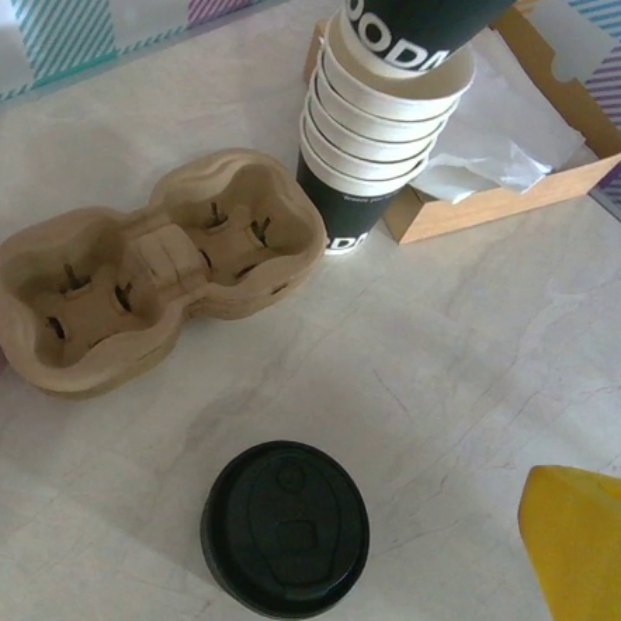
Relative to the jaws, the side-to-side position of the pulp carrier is 5.6 cm to the left.
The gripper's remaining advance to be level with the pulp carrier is 24.8 cm.
